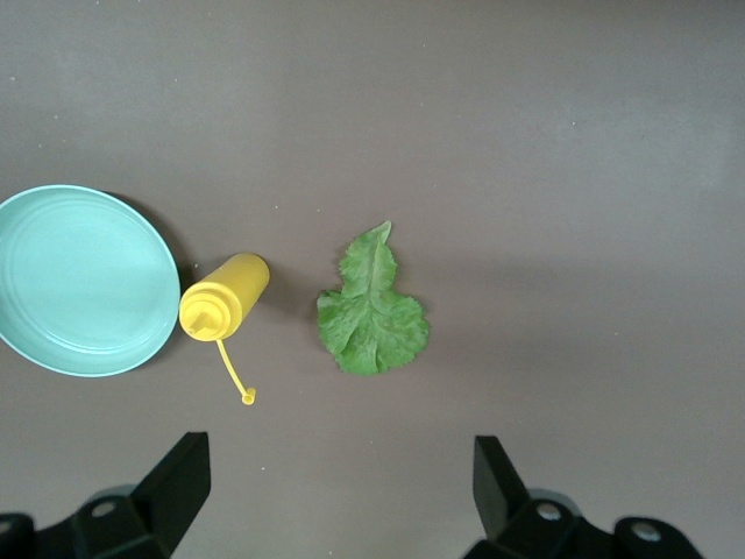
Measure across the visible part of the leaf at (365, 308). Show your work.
Real size ≈ 13.9 cm
Opposite edges: (345, 254), (388, 368)
Size in pixels = sqrt((388 - 345)^2 + (368 - 254)^2) = 122 px
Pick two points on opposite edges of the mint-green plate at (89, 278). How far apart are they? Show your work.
Real size ≈ 19.6 cm
Opposite edges: (90, 189), (90, 376)
Size in pixels = 376 - 189 = 187 px
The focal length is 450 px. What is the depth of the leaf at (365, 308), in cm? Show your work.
Depth = focal length * real size / size in pixels = 450 * 13.9 / 122 = 51.3 cm
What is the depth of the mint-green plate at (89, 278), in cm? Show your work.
Depth = focal length * real size / size in pixels = 450 * 19.6 / 187 = 47.2 cm
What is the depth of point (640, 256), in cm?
50.0
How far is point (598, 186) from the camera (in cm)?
47.8
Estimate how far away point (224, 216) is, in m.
0.461
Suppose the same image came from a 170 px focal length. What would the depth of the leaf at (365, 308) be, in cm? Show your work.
Depth = focal length * real size / size in pixels = 170 * 13.9 / 122 = 19.4 cm
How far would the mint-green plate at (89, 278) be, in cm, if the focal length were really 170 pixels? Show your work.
Depth = focal length * real size / size in pixels = 170 * 19.6 / 187 = 17.8 cm
